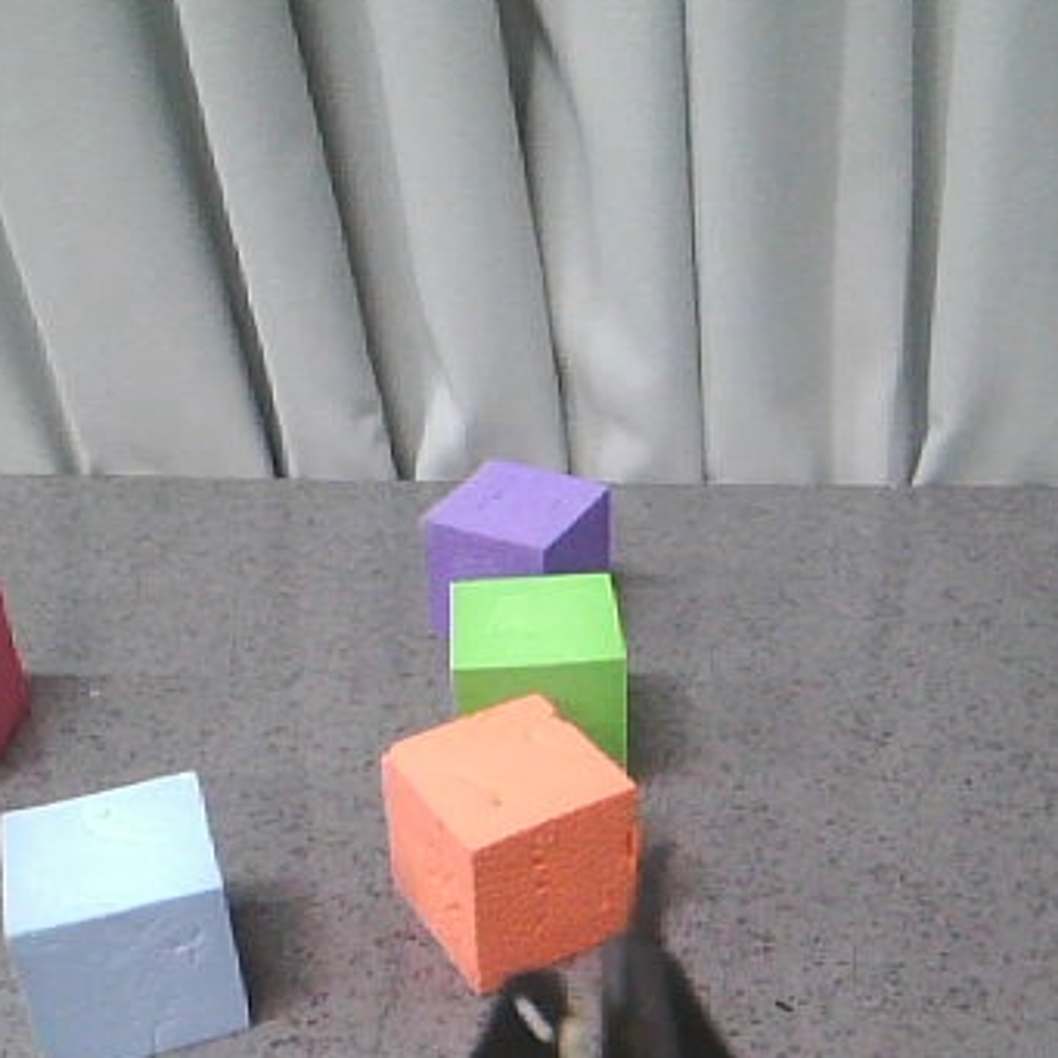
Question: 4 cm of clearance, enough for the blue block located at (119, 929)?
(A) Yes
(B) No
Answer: (B)

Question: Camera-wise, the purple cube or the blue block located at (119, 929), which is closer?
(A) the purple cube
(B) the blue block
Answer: (B)

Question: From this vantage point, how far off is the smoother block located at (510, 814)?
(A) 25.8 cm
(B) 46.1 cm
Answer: (B)

